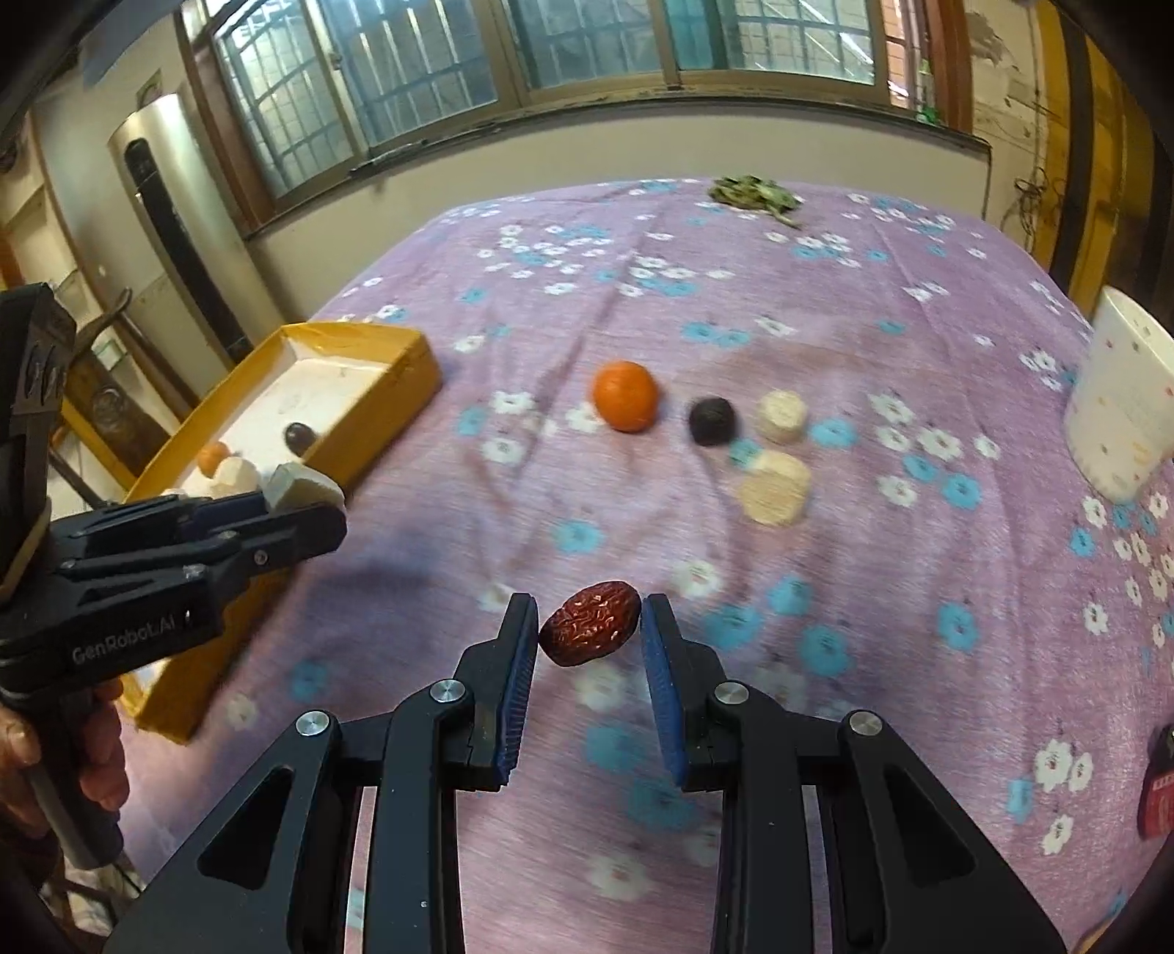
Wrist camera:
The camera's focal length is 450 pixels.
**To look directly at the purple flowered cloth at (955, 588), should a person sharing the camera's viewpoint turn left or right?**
right

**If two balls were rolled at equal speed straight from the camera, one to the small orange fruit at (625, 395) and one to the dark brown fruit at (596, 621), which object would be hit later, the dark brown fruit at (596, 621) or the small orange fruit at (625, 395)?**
the small orange fruit

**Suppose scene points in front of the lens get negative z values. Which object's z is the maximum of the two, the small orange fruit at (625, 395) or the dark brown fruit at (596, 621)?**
the dark brown fruit

